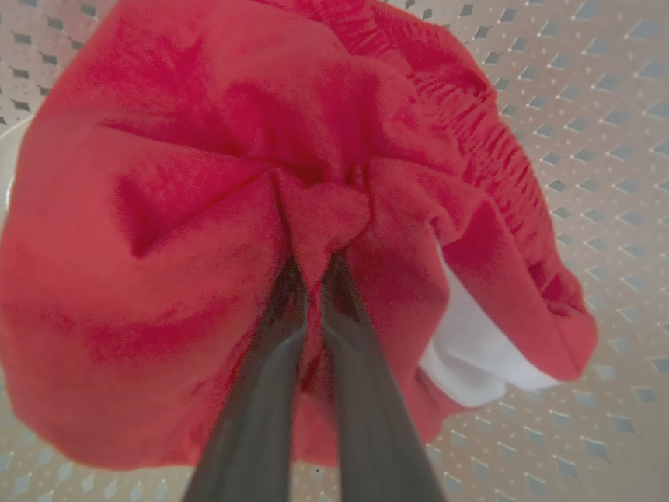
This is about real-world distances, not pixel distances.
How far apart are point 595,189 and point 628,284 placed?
39 mm

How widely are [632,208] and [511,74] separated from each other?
0.07 m

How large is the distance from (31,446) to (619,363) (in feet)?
0.83

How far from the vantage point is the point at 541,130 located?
0.551ft

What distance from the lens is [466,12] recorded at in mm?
164

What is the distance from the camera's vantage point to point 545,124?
16.5 cm

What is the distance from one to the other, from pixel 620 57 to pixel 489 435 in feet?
0.50

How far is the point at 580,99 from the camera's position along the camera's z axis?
0.15 metres

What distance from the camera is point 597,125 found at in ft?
0.48

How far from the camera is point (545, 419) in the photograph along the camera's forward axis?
6.20 inches

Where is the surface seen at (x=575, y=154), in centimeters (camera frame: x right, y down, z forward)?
(9.9, -4.0, 15.8)

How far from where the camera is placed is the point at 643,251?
0.471 ft

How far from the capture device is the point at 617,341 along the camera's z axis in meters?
0.15

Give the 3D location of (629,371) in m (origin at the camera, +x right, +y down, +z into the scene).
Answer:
(0.111, 0.045, 0.144)

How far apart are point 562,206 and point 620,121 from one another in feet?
0.14

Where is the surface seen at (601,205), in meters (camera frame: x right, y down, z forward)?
(0.108, -0.018, 0.156)

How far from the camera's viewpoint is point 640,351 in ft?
0.47
